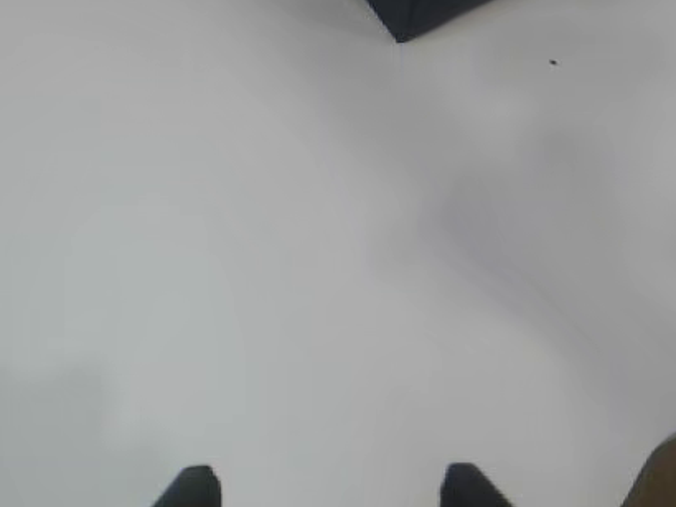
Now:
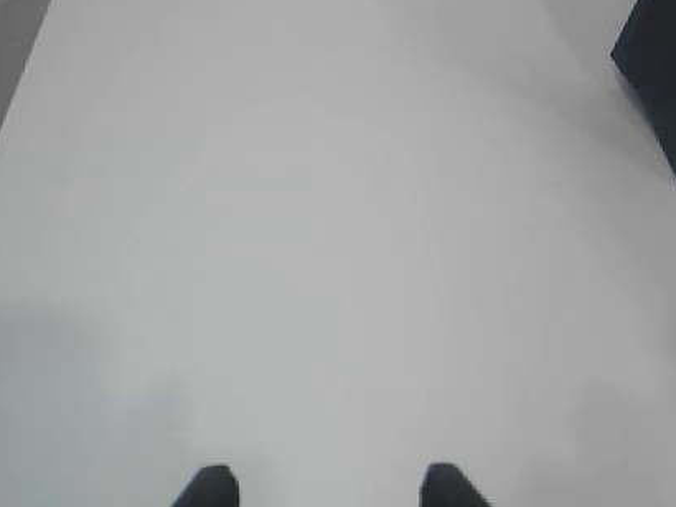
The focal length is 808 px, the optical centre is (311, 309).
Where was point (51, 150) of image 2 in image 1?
out of view
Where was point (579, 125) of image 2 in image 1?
[283, 4]
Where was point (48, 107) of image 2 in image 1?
out of view
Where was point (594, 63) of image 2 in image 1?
out of view
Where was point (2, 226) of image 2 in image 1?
out of view
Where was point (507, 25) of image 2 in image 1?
out of view
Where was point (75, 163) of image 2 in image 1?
out of view
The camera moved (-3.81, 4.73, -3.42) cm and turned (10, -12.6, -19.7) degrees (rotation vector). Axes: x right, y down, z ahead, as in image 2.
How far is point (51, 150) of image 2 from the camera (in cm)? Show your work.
In image 1: out of view, so can't triangulate
Estimated depth ≈ 53.0 cm
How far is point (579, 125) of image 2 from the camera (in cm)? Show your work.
In image 1: (283, 4)
Lens distortion: small
Without the rotation = (283, 4) rotated by (-10, 12.6, 19.7) degrees = (536, 186)
Shift in y = 186 − 125 = 61 px
Pixels from centre = 186 − 309 = -123 px
Depth = (focal length × move down − pixels from centre × move ahead) / shift = (808 × 4.73 − (-123) × (-3.42)) / 61 = (3821.84 − 420.66) / 61 = 3401.18 / 61 = 55.8 cm
